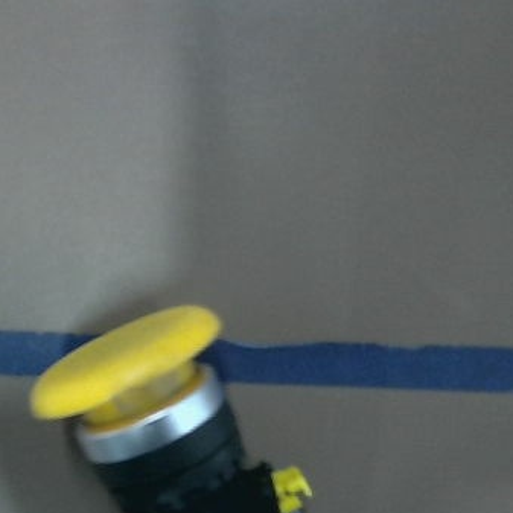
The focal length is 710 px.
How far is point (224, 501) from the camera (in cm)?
13.0
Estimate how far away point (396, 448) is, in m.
0.155
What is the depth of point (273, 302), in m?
0.151
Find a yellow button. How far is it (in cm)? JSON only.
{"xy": [146, 355], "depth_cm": 12.3}
